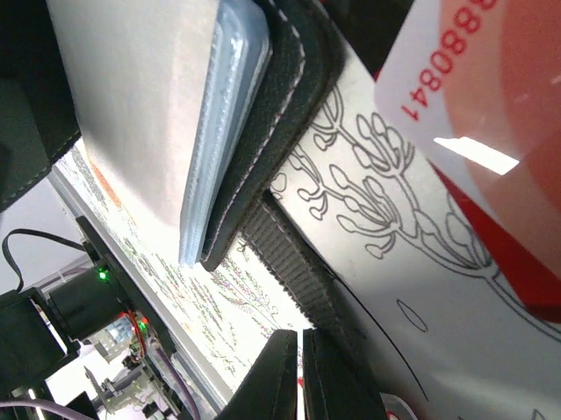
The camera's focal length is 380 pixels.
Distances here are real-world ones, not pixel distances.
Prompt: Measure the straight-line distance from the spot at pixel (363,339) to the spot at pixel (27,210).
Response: I get 70.1 cm.

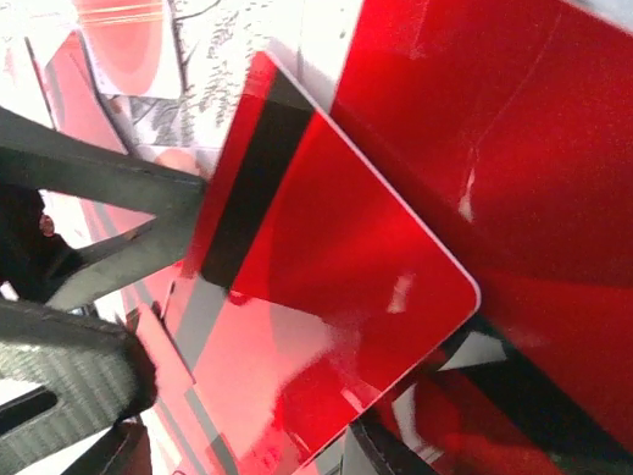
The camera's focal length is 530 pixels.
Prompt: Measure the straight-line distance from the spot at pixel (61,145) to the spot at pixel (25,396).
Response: I get 5.8 cm.

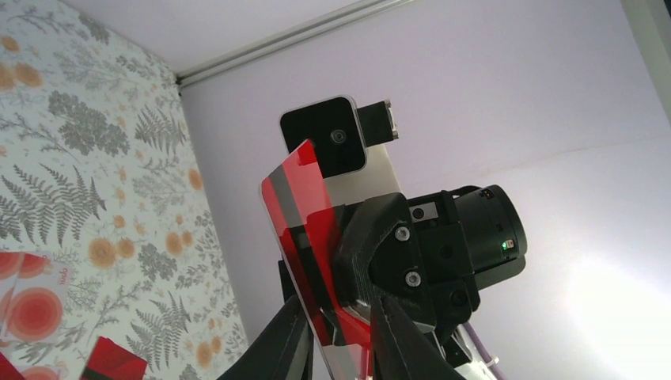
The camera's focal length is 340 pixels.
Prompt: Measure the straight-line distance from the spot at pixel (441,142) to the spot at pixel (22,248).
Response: I get 68.9 cm.

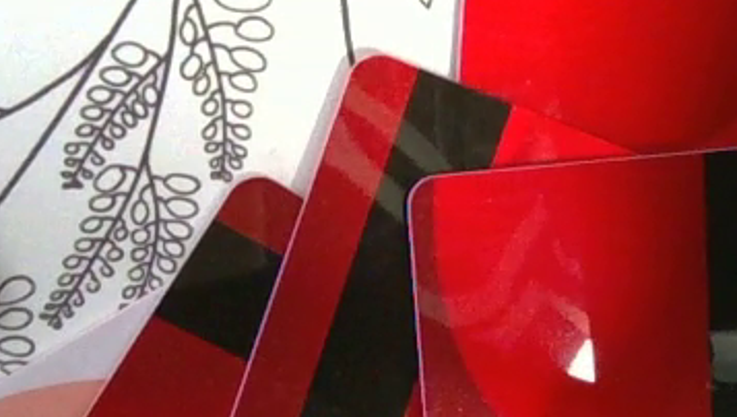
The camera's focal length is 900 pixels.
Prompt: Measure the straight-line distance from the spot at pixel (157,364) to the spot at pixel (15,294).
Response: I get 1.4 cm.

